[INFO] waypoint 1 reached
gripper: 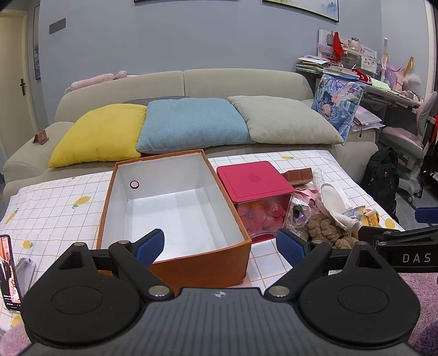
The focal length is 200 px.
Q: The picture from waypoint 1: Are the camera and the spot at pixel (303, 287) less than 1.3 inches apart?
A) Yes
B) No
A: B
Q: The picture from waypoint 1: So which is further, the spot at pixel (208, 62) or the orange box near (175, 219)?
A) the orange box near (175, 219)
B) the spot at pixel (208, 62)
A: B
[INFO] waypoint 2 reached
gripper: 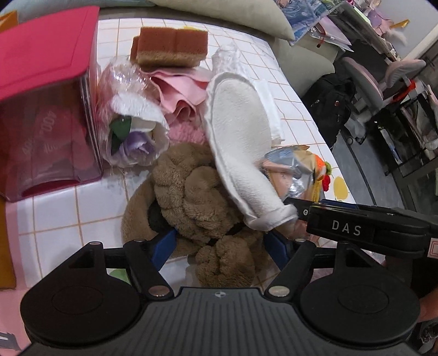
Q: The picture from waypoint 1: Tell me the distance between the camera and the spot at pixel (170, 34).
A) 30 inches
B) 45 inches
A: B
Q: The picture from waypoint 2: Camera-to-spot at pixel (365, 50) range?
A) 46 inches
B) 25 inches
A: A
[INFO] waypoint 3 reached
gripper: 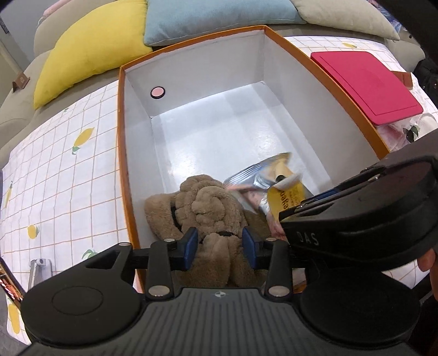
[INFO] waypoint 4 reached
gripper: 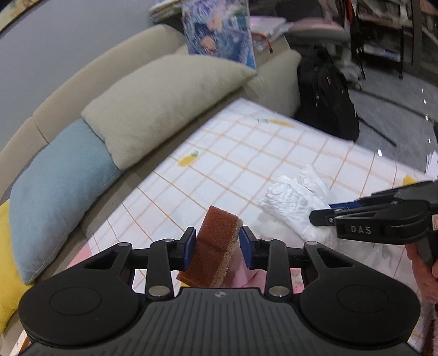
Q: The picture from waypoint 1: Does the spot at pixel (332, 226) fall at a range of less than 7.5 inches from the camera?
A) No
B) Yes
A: A
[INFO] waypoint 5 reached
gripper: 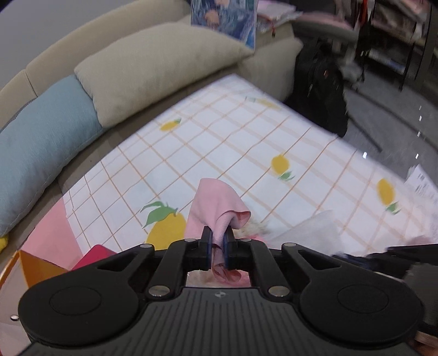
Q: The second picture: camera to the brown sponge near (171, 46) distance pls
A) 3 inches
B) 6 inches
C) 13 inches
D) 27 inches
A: B
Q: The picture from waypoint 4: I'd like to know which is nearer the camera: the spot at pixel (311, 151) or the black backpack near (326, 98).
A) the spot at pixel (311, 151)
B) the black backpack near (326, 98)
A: A
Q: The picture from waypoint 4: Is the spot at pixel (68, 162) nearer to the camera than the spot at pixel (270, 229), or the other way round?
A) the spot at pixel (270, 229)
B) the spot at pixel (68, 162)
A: A
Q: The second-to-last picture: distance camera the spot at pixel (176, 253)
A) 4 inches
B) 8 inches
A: A
